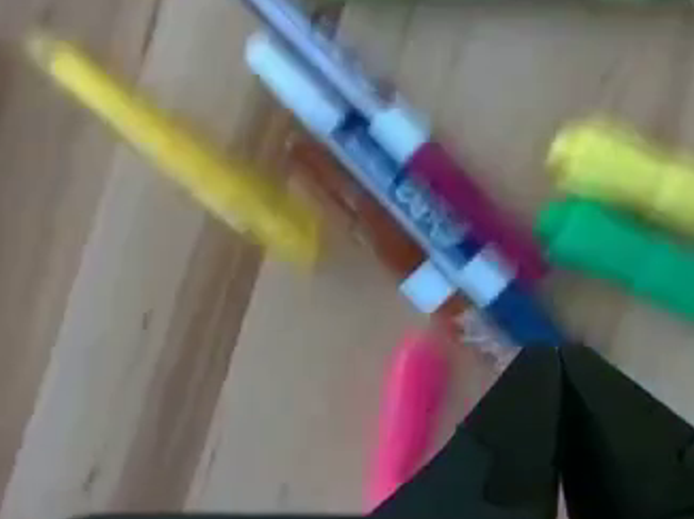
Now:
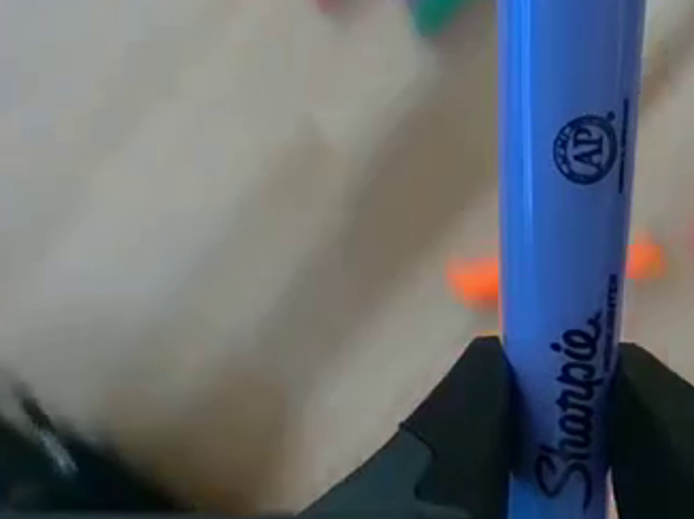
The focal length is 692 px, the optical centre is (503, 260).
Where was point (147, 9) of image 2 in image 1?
out of view
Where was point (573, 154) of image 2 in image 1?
moved
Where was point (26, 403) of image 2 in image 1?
out of view
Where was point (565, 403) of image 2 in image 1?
moved
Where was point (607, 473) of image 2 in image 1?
on the gripper
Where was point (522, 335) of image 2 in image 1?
moved
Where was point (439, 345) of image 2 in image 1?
out of view
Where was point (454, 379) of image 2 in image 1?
on the gripper
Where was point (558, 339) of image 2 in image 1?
moved
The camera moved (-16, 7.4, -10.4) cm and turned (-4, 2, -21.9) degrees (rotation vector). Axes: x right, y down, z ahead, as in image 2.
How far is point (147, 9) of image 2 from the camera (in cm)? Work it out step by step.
In image 1: out of view, so can't triangulate
Estimated depth: about 25.9 cm
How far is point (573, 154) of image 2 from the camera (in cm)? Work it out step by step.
In image 1: it moved, so can't triangulate
Estimated depth: about 7.8 cm
